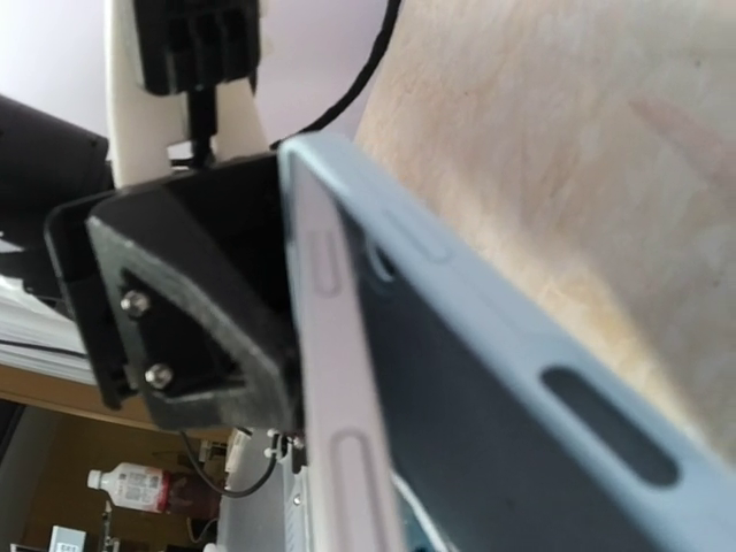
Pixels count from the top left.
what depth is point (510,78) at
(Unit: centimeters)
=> 28.0
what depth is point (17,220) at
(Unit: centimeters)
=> 20.2
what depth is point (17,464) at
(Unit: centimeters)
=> 440.1
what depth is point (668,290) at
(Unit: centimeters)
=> 15.3
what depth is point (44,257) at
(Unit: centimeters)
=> 22.4
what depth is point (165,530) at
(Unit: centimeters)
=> 391.1
